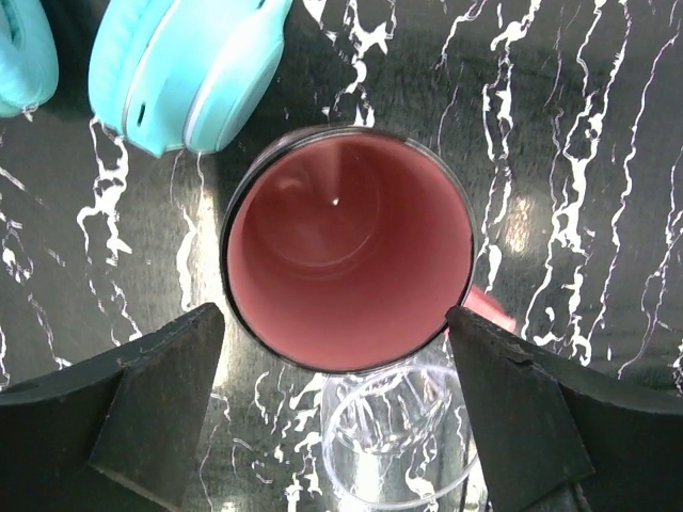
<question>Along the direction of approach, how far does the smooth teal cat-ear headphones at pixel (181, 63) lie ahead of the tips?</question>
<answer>About 0.069 m.</answer>
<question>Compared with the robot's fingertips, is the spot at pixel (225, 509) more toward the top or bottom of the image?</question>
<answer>Bottom.</answer>
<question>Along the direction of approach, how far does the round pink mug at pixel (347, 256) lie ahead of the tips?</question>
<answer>About 0.084 m.</answer>
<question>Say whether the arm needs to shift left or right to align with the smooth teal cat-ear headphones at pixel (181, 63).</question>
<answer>Left.</answer>
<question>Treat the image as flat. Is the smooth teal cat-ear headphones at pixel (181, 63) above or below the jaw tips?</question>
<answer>Above.</answer>
